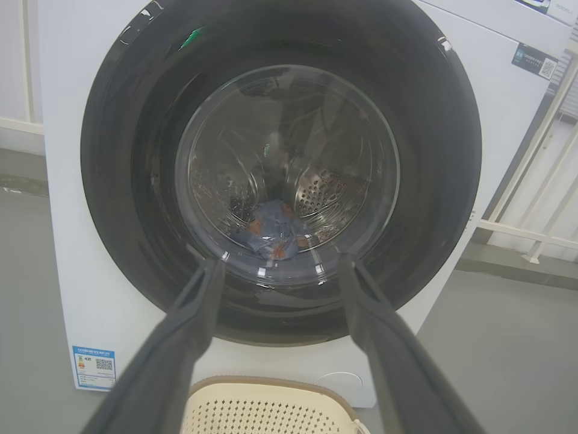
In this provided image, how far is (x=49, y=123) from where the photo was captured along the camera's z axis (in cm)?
33.6

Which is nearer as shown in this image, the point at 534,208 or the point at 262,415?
the point at 262,415

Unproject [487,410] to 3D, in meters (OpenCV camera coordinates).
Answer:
(0.499, 0.486, 0.685)

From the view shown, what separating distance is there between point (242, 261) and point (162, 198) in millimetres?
151

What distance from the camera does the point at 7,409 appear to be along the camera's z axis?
45.9 centimetres

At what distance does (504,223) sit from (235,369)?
1.632 metres

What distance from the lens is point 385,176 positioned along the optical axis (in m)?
0.402

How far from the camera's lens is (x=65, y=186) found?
363mm

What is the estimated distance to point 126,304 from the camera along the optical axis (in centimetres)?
43.7

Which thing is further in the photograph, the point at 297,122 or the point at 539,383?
the point at 539,383

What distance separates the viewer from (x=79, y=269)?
1.340 feet

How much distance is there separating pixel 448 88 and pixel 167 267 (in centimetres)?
40.5

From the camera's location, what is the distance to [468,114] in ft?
1.091

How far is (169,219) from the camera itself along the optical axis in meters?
0.387

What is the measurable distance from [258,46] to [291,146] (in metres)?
0.128

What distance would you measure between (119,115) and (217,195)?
0.155 m

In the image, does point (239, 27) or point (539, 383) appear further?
point (539, 383)

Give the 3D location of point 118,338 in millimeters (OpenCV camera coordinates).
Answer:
(-277, 199, 463)

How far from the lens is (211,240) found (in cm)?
43.2

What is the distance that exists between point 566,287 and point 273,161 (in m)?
1.923

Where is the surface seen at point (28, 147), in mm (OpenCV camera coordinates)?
(-1047, -281, 1155)

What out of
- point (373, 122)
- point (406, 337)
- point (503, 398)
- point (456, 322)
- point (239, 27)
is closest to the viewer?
point (406, 337)

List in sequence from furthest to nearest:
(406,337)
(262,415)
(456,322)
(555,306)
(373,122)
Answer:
(555,306) > (456,322) > (262,415) > (373,122) > (406,337)
